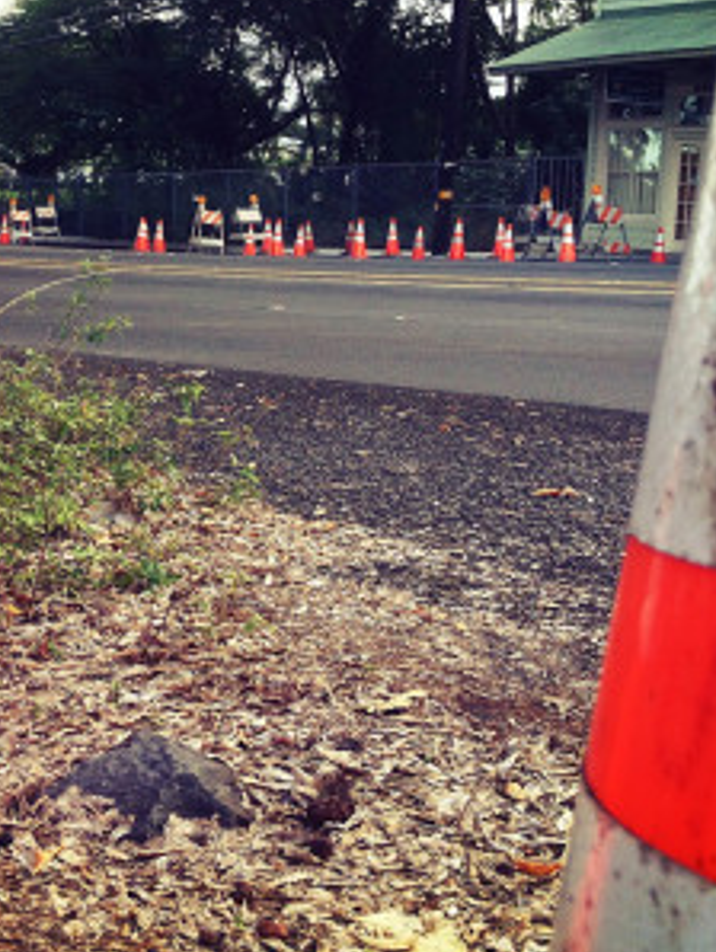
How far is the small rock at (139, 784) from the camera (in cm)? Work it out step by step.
Endpoints: (50, 790), (252, 817)
Real size: about 33.1 cm
Size in pixels = sqrt((252 - 50)^2 + (817 - 790)^2) = 204 px
Focal length: about 1420 px
Distance = focal length * real size / size in pixels = 1420 * 33.1 / 204 = 230.4 cm
